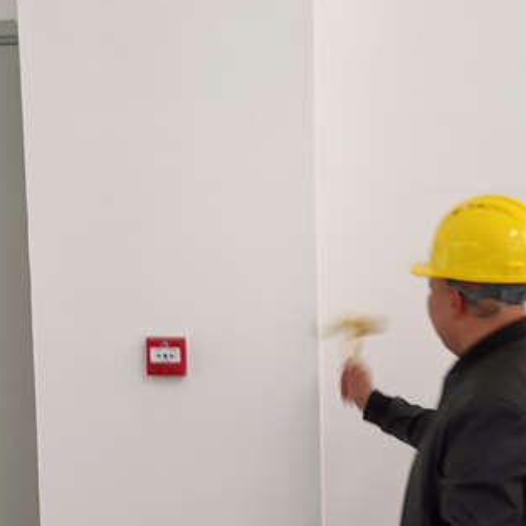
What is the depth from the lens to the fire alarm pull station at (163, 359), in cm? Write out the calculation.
Edge pixels: (144, 357), (187, 357)
True size parallel to the image plane ~ 10.5 cm
Size in the image = 187 - 144 = 43 px
Focal length ~ 1010 px
Distance = focal length * true size / size in the image = 1010 * 10.5 / 43 = 246.6 cm
